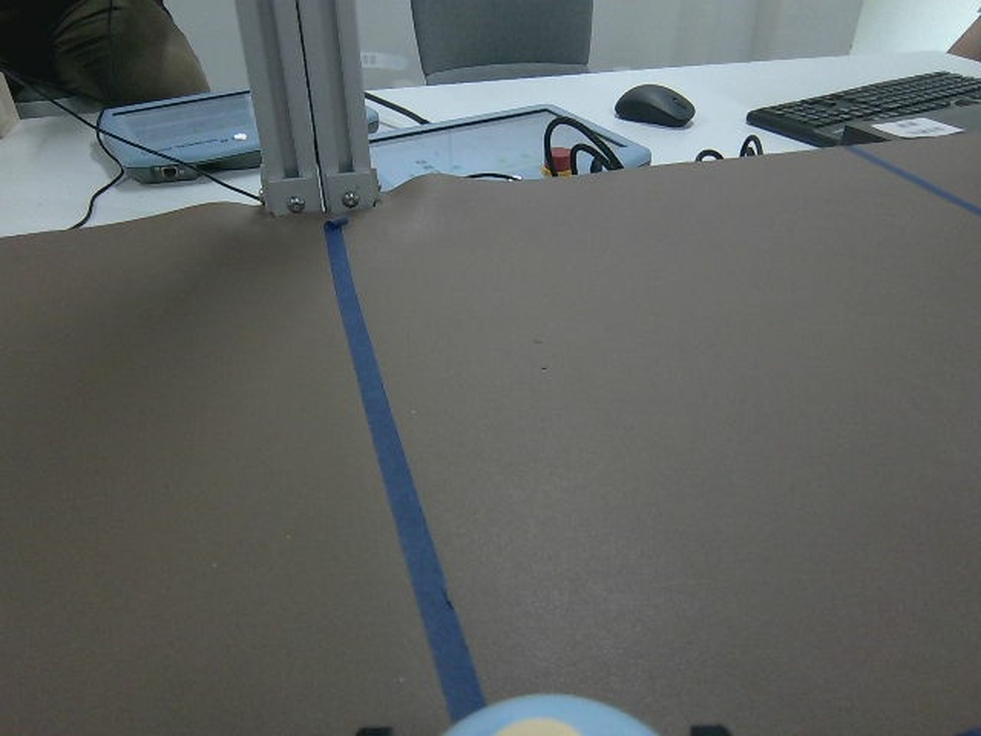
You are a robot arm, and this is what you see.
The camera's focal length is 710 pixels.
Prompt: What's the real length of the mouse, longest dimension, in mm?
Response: 99

